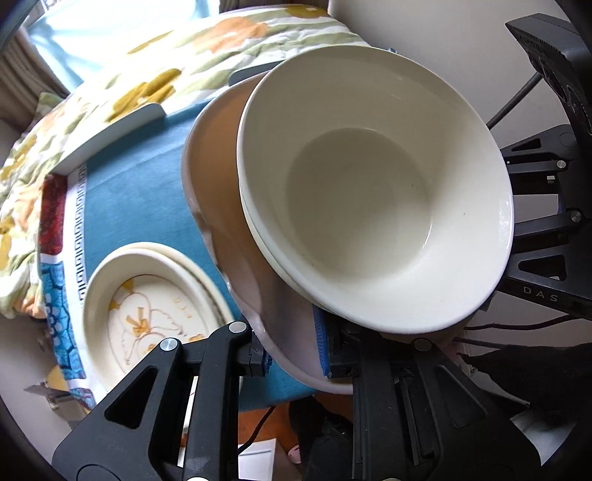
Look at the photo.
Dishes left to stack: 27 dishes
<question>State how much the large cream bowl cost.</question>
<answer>I can't tell its price from a photo.</answer>
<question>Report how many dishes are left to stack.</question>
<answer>27 dishes</answer>
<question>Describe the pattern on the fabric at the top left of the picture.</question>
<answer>It has a floral print in yellow and orange with pale green on a light background.</answer>
<question>the stacked plates at (148,307) or the point at (141,199) nearer to camera</question>
<answer>the stacked plates</answer>
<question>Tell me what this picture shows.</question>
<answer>A black robotic gripper is near a large cream bowl resting on a wavy-edged pinkish dish, with smaller bowls on a blue surface and a floral fabric behind them.</answer>
